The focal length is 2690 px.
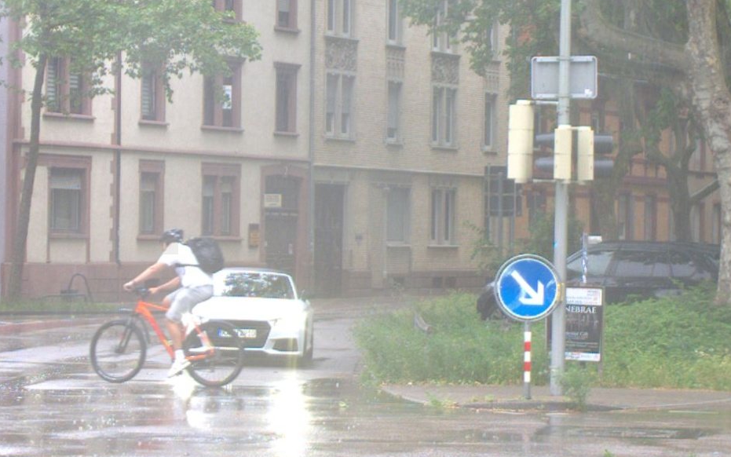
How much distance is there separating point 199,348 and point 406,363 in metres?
2.74

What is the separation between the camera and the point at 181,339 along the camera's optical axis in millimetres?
31000

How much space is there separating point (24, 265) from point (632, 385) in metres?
42.2

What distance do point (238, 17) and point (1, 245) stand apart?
377 inches

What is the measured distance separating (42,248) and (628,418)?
4125 centimetres

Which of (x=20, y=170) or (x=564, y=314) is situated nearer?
(x=564, y=314)

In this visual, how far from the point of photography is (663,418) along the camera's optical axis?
27.1 metres

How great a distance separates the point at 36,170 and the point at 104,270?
401cm

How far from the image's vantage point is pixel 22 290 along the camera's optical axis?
236ft

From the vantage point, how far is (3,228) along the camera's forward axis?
71.0 metres

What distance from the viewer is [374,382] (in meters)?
27.3

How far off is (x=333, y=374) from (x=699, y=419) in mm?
7603

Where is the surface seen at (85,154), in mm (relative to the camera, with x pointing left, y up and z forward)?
(7713, 2042, 74098)

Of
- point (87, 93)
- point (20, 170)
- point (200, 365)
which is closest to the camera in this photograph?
point (200, 365)

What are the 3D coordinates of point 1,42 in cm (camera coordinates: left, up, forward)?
(963, 489, 7090)

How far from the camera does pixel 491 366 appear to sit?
31938 mm

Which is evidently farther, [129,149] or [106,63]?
[129,149]

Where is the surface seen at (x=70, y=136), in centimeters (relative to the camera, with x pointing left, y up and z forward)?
(807, 252, 7335)

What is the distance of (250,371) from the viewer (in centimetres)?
3095

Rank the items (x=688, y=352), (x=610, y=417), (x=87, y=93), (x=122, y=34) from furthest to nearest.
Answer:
(x=87, y=93) → (x=122, y=34) → (x=688, y=352) → (x=610, y=417)

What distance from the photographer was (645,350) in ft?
111

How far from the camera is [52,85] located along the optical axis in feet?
238

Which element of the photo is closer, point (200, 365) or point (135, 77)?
point (200, 365)
